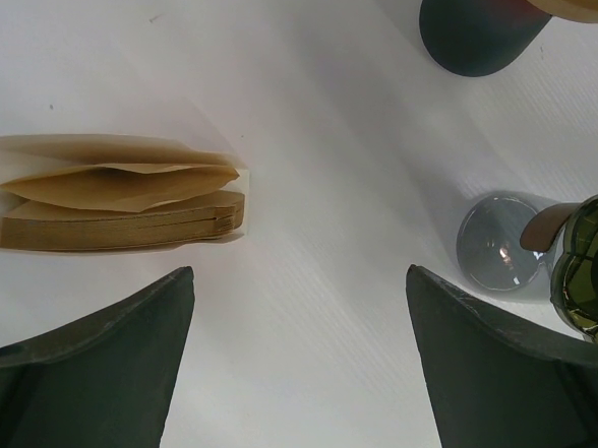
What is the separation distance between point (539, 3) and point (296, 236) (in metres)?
0.214

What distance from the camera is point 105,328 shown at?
89mm

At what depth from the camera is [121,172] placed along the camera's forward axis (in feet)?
0.762

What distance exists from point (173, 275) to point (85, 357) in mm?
59

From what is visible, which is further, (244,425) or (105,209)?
(244,425)

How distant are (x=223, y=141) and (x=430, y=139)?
0.169 m

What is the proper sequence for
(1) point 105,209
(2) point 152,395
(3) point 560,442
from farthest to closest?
(1) point 105,209
(2) point 152,395
(3) point 560,442

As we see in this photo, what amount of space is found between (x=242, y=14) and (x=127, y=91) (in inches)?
4.32

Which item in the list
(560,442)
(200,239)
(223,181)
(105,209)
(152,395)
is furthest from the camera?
(223,181)

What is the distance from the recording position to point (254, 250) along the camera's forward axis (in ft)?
1.060

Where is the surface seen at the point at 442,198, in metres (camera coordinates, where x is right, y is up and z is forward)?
(0.119, 0.021, 0.327)

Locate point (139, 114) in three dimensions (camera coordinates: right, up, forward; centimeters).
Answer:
(-12.6, 8.7, 31.5)

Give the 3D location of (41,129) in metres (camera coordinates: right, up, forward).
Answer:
(-0.203, 0.074, 0.313)

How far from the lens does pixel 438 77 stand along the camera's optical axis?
32.2 centimetres

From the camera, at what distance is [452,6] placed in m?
0.283

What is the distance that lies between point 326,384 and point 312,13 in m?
0.303

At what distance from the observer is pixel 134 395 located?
0.097 m

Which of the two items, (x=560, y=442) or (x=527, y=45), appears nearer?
(x=560, y=442)

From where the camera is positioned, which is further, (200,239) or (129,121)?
(129,121)

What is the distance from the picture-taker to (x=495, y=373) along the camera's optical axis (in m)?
0.081

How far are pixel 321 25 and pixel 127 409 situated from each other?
1.011ft

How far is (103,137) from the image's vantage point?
31.5cm

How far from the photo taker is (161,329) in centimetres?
11.5
